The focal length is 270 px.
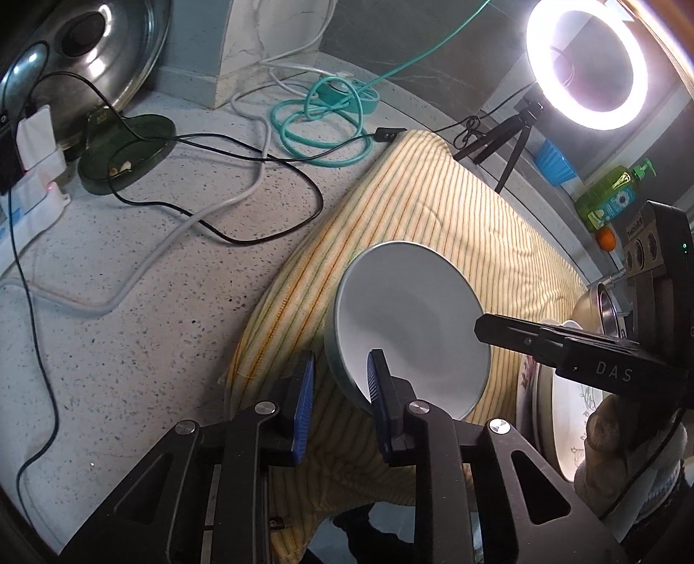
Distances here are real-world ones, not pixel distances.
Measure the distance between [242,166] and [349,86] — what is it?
7.68 inches

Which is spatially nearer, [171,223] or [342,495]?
[342,495]

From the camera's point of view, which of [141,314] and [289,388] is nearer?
[289,388]

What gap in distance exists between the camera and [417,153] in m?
0.318

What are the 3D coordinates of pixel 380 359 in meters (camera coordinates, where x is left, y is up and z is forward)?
(-0.016, -0.030, 0.110)

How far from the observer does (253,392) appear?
5.68 inches

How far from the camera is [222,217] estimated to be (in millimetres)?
218

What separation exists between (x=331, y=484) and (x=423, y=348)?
12.0cm

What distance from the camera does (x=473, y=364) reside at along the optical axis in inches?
5.94

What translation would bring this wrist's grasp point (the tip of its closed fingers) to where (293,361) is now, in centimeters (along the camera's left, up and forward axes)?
(3.0, -1.1, 3.1)

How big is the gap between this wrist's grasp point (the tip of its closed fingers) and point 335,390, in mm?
47

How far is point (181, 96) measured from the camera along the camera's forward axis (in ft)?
0.879

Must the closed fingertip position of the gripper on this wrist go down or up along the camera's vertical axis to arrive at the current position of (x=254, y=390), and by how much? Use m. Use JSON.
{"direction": "down", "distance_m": 0.026}

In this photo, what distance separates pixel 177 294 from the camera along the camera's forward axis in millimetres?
177

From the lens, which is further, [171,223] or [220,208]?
[220,208]

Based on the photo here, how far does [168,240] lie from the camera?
0.575 feet

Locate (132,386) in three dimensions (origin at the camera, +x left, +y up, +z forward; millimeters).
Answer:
(149, -70, 137)

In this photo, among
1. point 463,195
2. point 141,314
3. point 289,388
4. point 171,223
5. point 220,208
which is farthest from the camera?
point 463,195

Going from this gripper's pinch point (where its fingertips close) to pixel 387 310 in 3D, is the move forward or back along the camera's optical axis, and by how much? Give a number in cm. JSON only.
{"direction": "forward", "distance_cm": 3.5}

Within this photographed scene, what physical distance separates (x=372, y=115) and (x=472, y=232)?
289mm

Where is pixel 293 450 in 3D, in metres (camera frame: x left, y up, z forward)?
(0.014, -0.048, 0.067)

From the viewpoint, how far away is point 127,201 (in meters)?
0.181

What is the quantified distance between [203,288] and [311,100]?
344 mm

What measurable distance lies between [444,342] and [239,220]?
0.196 m

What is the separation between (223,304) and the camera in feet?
0.617

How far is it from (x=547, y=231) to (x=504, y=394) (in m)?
0.510

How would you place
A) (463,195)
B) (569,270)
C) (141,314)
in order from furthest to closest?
1. (569,270)
2. (463,195)
3. (141,314)
